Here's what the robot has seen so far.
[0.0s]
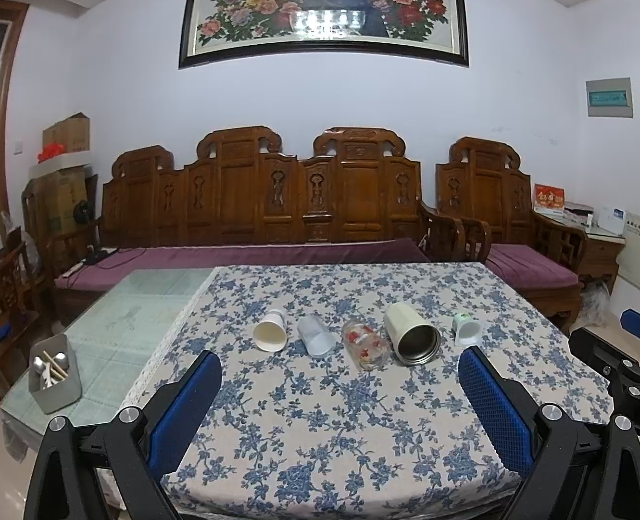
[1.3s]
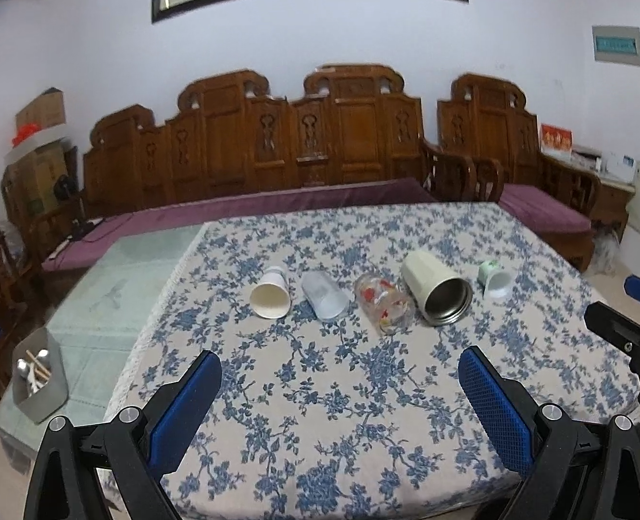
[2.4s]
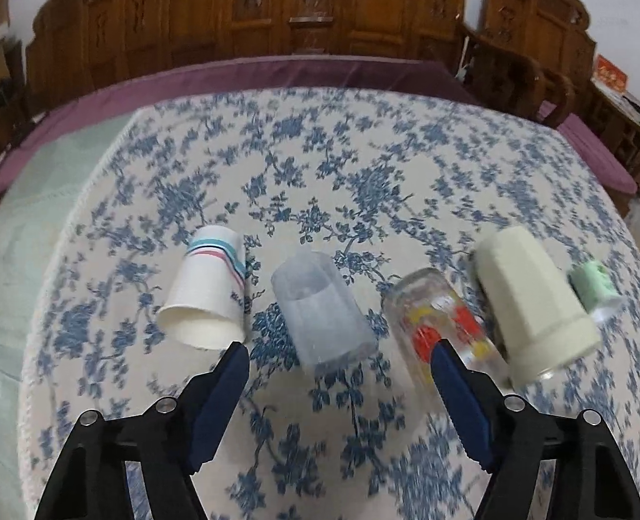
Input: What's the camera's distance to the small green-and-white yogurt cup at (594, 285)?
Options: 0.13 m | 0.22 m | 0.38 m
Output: 0.22 m
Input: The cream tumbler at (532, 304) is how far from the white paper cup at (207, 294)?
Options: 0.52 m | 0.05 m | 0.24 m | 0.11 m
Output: 0.24 m
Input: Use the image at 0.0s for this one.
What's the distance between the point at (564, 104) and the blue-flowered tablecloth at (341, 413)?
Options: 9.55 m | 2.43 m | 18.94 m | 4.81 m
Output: 2.43 m
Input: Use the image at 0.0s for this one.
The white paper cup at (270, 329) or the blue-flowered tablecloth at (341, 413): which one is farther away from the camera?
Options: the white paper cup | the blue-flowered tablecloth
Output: the white paper cup
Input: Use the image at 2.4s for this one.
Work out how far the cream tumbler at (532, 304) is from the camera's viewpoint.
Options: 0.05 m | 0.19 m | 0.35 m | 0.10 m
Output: 0.19 m
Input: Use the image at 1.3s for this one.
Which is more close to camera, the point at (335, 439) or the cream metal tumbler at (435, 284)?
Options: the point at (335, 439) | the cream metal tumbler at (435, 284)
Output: the point at (335, 439)
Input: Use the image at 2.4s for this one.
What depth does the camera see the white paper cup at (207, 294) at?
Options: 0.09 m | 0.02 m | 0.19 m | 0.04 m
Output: 0.19 m
